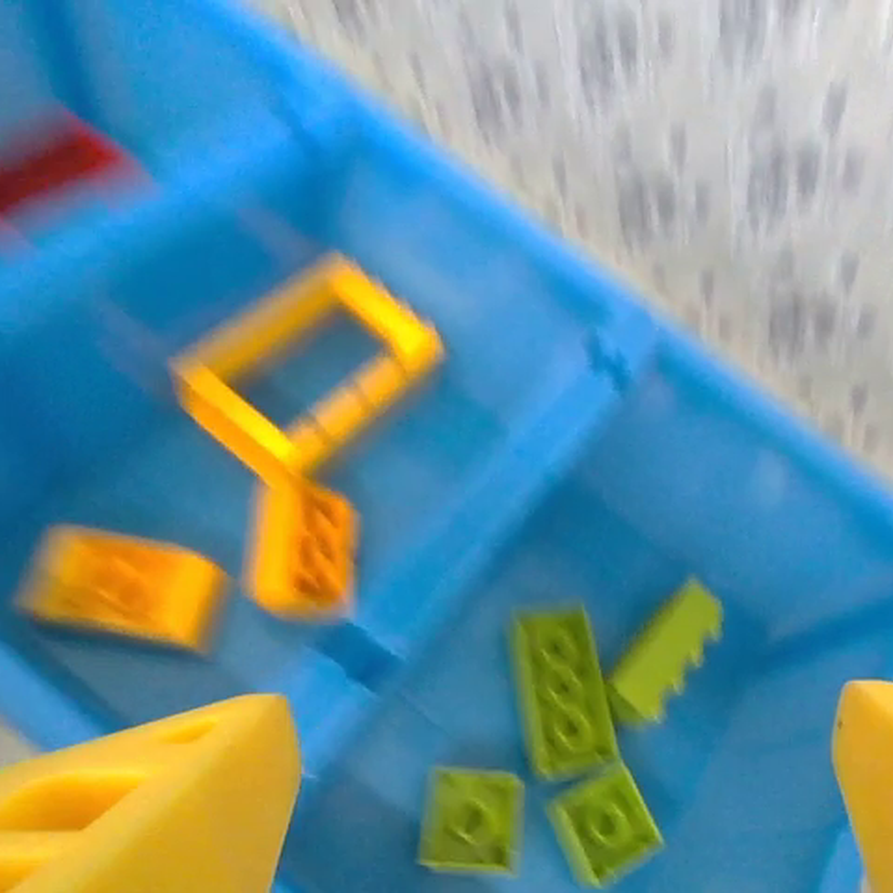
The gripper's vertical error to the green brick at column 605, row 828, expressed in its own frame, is 175 millimetres down.
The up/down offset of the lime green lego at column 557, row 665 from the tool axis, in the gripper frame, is 134 millimetres down.
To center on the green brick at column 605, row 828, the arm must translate right.
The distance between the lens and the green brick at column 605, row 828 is 273 millimetres.
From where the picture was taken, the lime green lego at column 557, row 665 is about 295 millimetres away.
